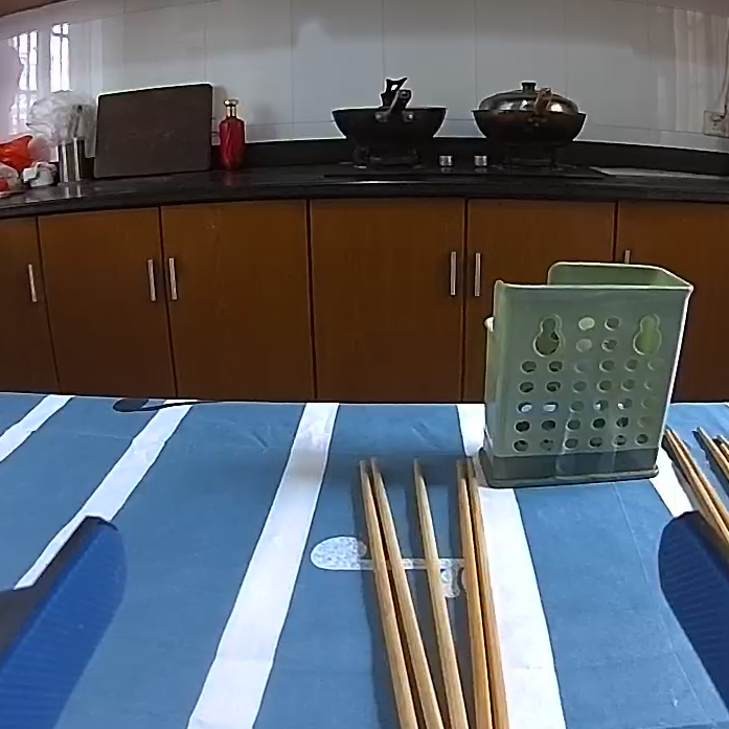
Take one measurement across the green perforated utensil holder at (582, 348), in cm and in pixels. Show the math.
Real size ≈ 15.3 cm
Edges: (580, 481), (591, 264)
Apparent size = sqrt((591 - 580)^2 + (481 - 264)^2) = 217 px
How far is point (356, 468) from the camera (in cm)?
45.4
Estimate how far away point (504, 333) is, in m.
0.392
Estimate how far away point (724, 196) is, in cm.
146.8
